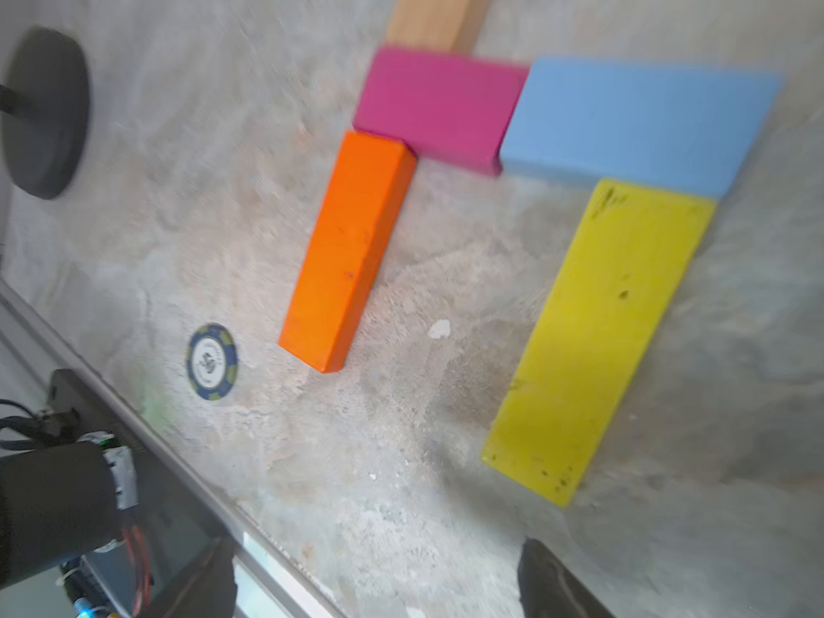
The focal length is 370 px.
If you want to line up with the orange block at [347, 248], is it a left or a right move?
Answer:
Should be left.
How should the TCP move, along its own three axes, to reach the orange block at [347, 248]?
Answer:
Measured from the fingertips in gripper coordinates, the orange block at [347, 248] lies 0.4 in left, 2.1 in up and 3.4 in forward.
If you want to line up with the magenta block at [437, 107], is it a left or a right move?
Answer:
Should be right.
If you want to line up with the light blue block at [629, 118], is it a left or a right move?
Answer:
Should be right.
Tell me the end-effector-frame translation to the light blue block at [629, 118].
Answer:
You'd move 2.8 in right, 3.7 in up and 2.2 in forward.
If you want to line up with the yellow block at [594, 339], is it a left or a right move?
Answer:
Should be right.
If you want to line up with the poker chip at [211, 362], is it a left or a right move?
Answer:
Should be left.
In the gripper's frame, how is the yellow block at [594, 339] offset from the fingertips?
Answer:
The TCP reaches the yellow block at [594, 339] after a tool-frame translation of 2.5 in right, 1.6 in up and 1.4 in forward.
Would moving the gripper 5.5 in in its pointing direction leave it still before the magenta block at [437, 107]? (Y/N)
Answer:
N
